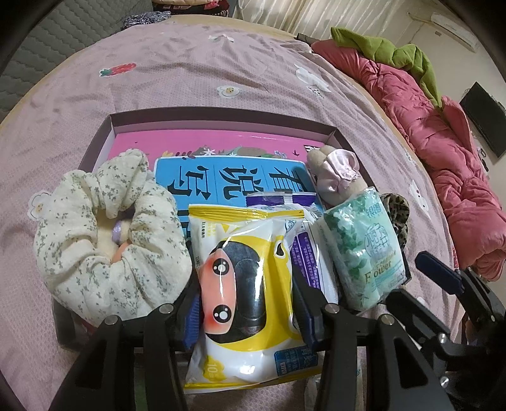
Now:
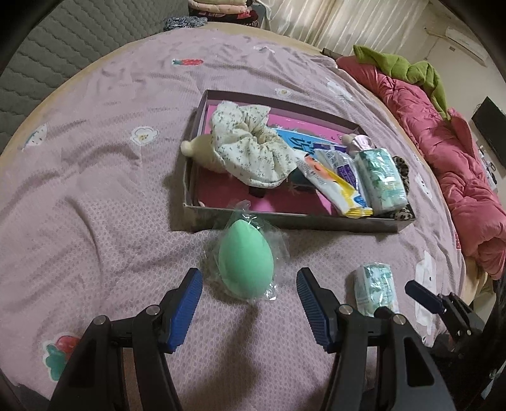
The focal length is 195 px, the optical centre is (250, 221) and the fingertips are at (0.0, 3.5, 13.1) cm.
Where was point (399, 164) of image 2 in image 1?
[394, 205]
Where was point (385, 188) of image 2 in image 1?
[372, 278]
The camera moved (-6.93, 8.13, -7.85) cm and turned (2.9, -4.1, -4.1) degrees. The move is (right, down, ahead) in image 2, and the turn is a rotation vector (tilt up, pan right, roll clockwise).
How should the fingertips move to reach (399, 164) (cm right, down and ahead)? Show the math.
Same point in image 1: (394, 205)
Lens distortion: too large to triangulate
Depth by eye ≈ 20.6 cm
Right of the camera ≈ 20.9 cm
Down from the camera ≈ -8.0 cm
From the fingertips = (right, down, depth) - fingertips = (20.9, -8.0, 20.6) - (0.0, 3.5, 13.1) = (20.9, -11.5, 7.5) cm
Between the fingers? no
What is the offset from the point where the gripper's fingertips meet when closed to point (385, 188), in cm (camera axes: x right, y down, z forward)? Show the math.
Same point in image 1: (372, 278)
Lens distortion: too large to triangulate
Depth by eye ≈ 18.0 cm
Right of the camera ≈ 15.4 cm
Down from the camera ≈ -3.7 cm
From the fingertips = (right, down, depth) - fingertips = (15.4, -3.7, 18.0) - (0.0, 3.5, 13.1) = (15.4, -7.2, 4.9) cm
Between the fingers? no
